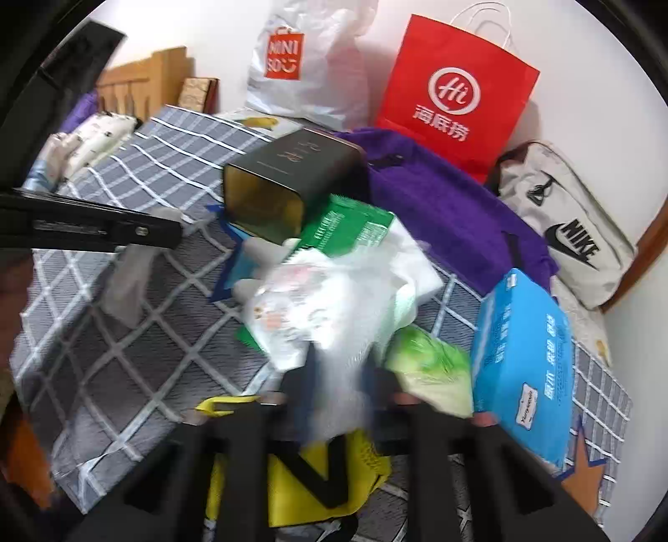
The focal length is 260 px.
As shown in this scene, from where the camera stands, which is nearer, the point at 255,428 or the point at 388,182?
the point at 255,428

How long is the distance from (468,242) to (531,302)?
0.085 meters

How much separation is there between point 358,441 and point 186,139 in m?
0.409

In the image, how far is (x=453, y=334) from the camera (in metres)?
0.200

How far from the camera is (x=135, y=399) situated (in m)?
0.106

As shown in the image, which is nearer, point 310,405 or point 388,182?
point 310,405

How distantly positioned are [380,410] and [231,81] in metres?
0.861

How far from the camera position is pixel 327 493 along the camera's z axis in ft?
0.326

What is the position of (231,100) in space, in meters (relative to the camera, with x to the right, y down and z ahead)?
(-0.330, -0.559, 0.585)

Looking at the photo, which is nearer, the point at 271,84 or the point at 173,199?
the point at 173,199

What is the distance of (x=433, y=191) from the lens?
344 millimetres

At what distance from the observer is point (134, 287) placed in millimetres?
123

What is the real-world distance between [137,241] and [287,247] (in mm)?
102

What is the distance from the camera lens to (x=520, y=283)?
0.585ft

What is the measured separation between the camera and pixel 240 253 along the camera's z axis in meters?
0.195

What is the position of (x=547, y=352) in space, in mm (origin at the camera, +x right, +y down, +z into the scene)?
(148, 49, 134)

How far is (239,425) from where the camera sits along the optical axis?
6.4cm
